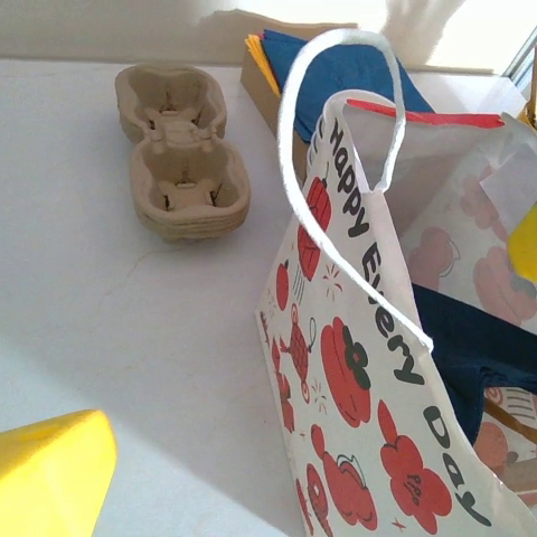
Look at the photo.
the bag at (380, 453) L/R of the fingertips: Right.
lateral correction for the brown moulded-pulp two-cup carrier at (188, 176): Left.
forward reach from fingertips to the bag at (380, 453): 78 millimetres.
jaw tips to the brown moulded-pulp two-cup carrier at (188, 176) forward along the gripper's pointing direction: 376 millimetres.
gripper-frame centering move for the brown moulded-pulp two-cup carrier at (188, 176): Left by 144 millimetres and down by 38 millimetres.
